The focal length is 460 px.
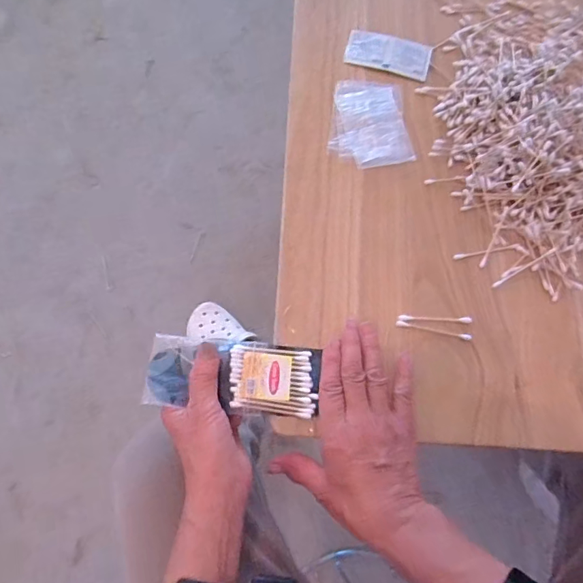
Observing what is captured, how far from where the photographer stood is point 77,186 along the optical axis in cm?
103.4

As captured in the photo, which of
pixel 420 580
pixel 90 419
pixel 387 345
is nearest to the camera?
pixel 420 580

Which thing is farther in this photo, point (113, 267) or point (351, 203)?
point (113, 267)

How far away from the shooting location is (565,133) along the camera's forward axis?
460 millimetres

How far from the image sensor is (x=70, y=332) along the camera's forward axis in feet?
2.987

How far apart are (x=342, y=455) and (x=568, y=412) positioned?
223 mm

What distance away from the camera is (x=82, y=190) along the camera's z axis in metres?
1.032

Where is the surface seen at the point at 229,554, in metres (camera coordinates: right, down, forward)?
(-0.046, 0.194, 0.337)

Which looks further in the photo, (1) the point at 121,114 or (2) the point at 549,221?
(1) the point at 121,114

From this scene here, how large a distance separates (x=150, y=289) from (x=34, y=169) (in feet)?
1.326

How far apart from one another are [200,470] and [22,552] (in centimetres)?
68.1

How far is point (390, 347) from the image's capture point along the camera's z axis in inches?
16.87

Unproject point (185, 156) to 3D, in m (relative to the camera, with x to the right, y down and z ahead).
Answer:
(-0.250, -0.317, 1.074)

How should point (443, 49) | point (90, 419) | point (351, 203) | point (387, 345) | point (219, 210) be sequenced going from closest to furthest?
1. point (387, 345)
2. point (351, 203)
3. point (443, 49)
4. point (90, 419)
5. point (219, 210)

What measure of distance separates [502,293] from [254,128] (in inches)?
31.70

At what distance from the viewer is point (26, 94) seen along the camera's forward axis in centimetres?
109.8

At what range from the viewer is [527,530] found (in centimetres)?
85.6

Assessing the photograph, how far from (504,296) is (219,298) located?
0.609 meters

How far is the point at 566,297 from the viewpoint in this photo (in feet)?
1.485

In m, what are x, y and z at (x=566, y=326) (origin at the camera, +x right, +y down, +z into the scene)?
(0.269, 0.034, 0.444)

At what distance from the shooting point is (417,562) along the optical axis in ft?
1.052

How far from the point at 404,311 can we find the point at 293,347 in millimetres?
114

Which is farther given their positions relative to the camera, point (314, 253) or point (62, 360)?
point (62, 360)
